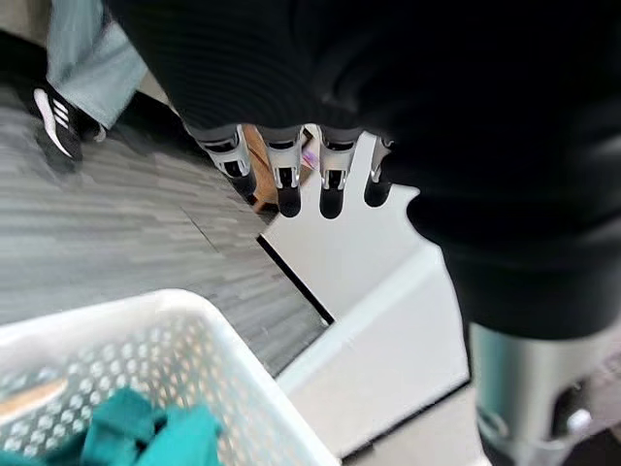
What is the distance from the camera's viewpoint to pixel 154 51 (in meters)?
0.065

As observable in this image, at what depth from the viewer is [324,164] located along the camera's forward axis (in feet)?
0.501

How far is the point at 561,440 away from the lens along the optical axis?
7.1 cm

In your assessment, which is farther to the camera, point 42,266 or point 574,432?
point 42,266

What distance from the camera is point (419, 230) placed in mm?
66

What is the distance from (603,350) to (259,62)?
94mm

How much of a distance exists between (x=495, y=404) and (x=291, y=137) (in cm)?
11.6

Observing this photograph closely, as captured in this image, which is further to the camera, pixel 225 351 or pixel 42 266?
pixel 42 266

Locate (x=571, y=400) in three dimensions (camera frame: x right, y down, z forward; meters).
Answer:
(0.057, 0.033, 0.067)

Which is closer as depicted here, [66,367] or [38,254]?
[66,367]

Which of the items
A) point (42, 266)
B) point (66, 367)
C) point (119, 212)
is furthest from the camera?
point (119, 212)

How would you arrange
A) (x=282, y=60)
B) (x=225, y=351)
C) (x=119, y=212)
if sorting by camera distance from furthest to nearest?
(x=119, y=212) > (x=225, y=351) > (x=282, y=60)

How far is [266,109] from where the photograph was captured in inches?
3.02

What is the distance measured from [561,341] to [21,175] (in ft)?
4.328

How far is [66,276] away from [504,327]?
3.403 feet

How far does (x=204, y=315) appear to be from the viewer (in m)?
0.248

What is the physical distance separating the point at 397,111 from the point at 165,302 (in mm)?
226

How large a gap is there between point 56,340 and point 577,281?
229 millimetres

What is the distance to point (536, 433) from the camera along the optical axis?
0.072m

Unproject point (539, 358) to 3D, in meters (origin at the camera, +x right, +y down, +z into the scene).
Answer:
(0.047, 0.023, 0.065)

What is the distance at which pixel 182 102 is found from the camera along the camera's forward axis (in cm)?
7.9

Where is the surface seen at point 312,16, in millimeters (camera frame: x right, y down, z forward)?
(-1, -39, 50)

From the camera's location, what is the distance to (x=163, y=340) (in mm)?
239
